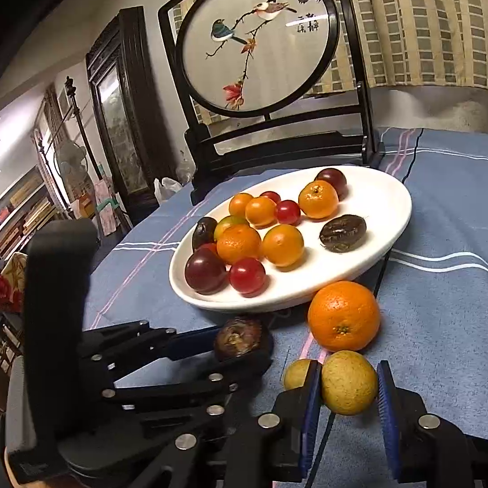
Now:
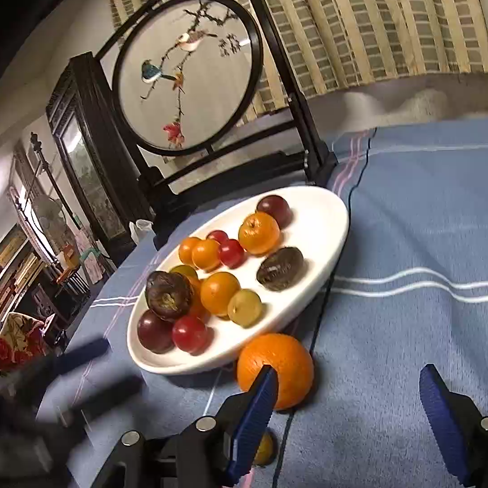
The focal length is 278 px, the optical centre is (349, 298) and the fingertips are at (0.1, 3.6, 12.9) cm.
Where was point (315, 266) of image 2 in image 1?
[375, 237]
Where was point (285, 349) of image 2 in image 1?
[361, 296]
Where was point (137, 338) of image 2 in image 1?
[183, 276]
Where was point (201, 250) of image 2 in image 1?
[255, 206]
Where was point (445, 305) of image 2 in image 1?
out of view
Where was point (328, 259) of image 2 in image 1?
[395, 230]
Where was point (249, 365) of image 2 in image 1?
[327, 304]
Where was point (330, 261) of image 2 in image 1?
[397, 232]
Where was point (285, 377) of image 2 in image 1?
[361, 319]
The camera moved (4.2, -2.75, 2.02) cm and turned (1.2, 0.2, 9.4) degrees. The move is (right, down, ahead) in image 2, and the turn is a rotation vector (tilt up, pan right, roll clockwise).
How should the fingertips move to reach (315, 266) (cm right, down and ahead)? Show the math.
Match in image 1: (375, 237)
Lens distortion: small
Without the rotation = (375, 237) rotated by (-1.2, -0.2, -9.4) degrees = (364, 240)
Disparity in x = 364 − 315 = 49 px
Pixels from centre = 364 − 349 = 15 px
Depth = (focal length × move right − pixels from centre × move ahead) ÷ disparity = (278 × 4.2 − 15 × 2.02) ÷ 49 = (1167.6 − 30.3) ÷ 49 = 1137.3 ÷ 49 = 23.2 cm
Right of the camera = (x − centre x) × depth ÷ focal length = (315 − 349) × 23.2 ÷ 278 = -2.8 cm
Down from the camera = (y − centre y) × depth ÷ focal length = (266 − 298) × 23.2 ÷ 278 = -2.7 cm
Offset = (right, down, depth) − fingertips = (-2.8, -2.7, 23.2) − (0.1, 3.6, 12.9) = (-2.9, -6.3, 10.3) cm
Would the fingertips close on that exact spot? no
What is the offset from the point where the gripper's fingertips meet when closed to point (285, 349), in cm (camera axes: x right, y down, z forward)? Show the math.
Match in image 1: (361, 296)
Lens distortion: small
Without the rotation = (361, 296) rotated by (-1.2, -0.2, -9.4) degrees = (360, 300)
Disparity in x = 360 − 285 = 75 px
Pixels from centre = 360 − 349 = 11 px
Depth = (focal length × move right − pixels from centre × move ahead) ÷ disparity = (278 × 4.2 − 11 × 2.02) ÷ 75 = (1167.6 − 22.22) ÷ 75 = 1145.38 ÷ 75 = 15.3 cm
Right of the camera = (x − centre x) × depth ÷ focal length = (285 − 349) × 15.3 ÷ 278 = -3.5 cm
Down from the camera = (y − centre y) × depth ÷ focal length = (349 − 298) × 15.3 ÷ 278 = 2.8 cm
Offset = (right, down, depth) − fingertips = (-3.5, 2.8, 15.3) − (0.1, 3.6, 12.9) = (-3.6, -0.8, 2.4) cm
Would the fingertips close on that exact spot? no
